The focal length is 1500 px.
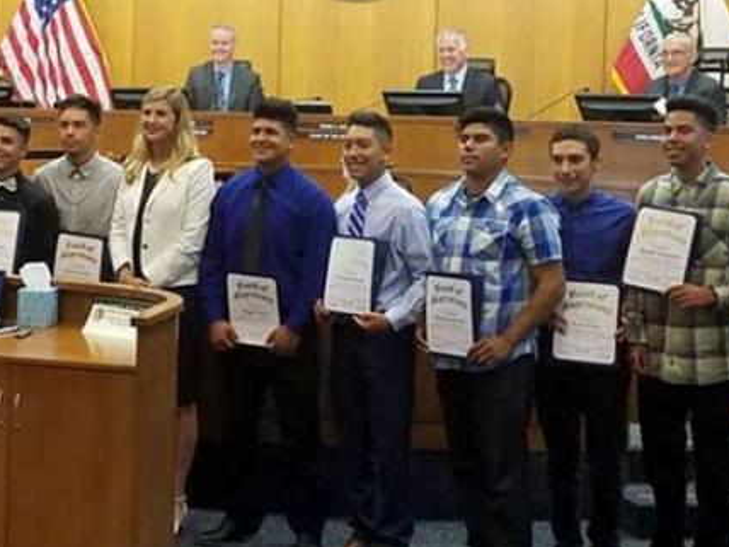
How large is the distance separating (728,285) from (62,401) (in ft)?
6.44

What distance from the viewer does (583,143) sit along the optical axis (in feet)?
15.4

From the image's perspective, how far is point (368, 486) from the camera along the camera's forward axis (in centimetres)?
504

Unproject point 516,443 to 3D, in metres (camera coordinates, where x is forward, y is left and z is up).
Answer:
(4.75, -0.48, -0.53)

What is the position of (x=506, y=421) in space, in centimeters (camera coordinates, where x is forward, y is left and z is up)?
(473, -44, -46)

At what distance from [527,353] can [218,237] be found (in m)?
1.12

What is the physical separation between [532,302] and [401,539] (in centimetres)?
96

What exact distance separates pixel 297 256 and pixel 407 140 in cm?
288

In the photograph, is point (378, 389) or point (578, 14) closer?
point (378, 389)

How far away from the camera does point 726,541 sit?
4617mm

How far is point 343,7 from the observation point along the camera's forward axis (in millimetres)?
11000

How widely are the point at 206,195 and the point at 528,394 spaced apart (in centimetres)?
128

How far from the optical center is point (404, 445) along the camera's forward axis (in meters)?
4.96

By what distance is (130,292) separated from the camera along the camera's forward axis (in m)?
4.21

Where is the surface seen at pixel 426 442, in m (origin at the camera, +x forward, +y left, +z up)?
(6.07, -0.25, -0.68)

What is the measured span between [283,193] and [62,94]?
5.89 metres

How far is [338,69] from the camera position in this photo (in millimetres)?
11051

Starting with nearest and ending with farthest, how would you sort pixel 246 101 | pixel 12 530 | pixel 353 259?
pixel 12 530 < pixel 353 259 < pixel 246 101

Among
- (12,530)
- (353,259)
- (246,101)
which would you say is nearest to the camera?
(12,530)

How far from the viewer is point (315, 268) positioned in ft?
16.3

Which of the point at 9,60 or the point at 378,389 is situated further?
the point at 9,60

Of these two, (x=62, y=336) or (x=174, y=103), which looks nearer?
(x=62, y=336)

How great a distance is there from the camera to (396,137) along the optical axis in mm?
7821
